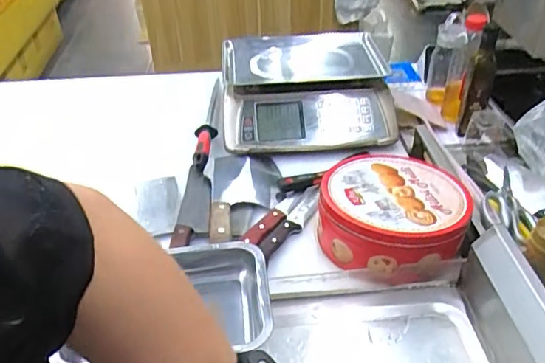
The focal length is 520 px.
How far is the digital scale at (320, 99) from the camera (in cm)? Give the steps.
Opposite edges: (223, 92), (391, 92)
True span ≈ 35.9 cm
Apparent span = 391 − 223 = 168 px
Depth = focal length × true span / apparent span = 520 × 35.9 / 168 = 111.1 cm
